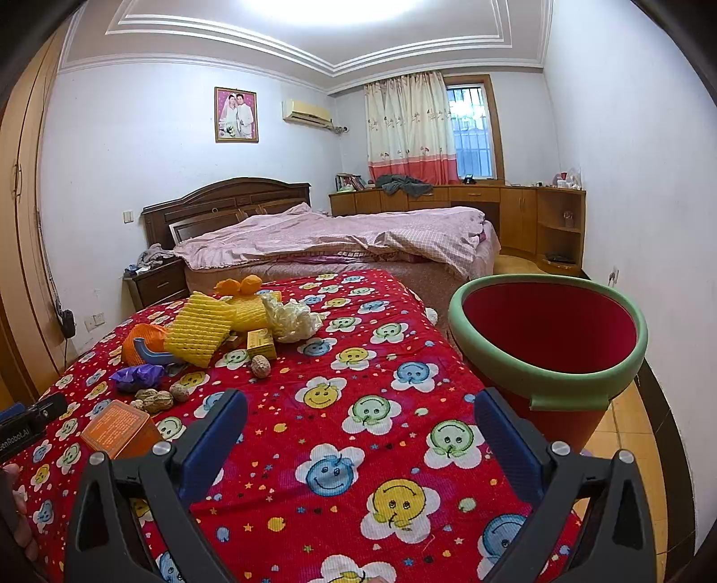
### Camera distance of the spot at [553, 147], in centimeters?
223.9 cm.

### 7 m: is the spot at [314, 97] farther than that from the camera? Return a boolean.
false

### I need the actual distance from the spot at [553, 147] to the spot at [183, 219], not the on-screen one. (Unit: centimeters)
About 401.1 cm apart.

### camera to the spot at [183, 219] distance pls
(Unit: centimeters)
It's roughly 191.8 cm from the lens.

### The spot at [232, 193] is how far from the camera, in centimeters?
The spot at [232, 193] sits about 229.9 cm away.

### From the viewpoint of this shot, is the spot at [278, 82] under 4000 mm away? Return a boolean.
true

